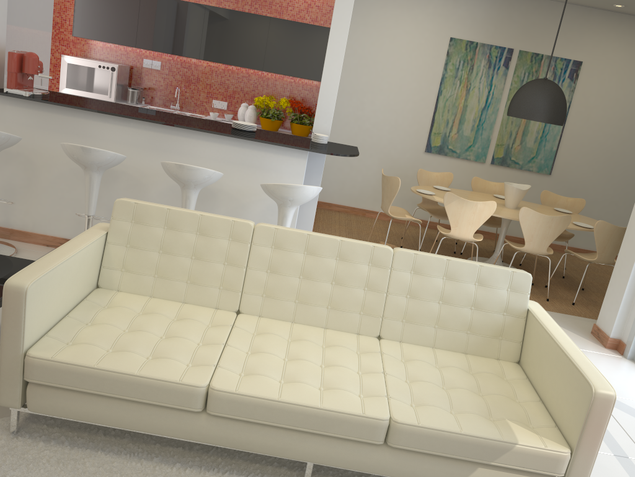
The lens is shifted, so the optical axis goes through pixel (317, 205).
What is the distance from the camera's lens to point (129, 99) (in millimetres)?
6989

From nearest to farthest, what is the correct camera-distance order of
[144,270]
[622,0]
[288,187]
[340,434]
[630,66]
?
[340,434] < [144,270] < [288,187] < [622,0] < [630,66]

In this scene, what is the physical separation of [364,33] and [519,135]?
2.46 m

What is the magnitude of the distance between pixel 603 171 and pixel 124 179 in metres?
6.17

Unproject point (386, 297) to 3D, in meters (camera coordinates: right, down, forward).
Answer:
(0.38, 0.50, 3.01)

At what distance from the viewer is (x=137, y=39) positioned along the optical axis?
22.5 feet

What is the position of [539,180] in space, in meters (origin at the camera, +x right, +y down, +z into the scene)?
(3.01, -0.35, 7.45)

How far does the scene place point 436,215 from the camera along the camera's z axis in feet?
21.1

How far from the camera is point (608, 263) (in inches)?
219

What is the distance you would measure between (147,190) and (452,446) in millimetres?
3115

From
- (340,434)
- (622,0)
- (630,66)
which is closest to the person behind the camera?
(340,434)

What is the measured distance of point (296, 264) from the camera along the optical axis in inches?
119

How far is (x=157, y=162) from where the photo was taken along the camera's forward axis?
440 cm

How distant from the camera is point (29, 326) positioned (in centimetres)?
232

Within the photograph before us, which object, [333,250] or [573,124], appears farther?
[573,124]

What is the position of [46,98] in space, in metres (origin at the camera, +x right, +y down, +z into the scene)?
(-2.15, -0.85, 4.36)

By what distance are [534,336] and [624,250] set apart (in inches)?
89.0

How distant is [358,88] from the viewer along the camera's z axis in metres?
7.25

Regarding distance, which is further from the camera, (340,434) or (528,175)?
(528,175)

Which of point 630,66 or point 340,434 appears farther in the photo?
point 630,66

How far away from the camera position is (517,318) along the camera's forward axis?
302cm

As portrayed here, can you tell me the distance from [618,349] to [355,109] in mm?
4211

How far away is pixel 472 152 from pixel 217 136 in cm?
419
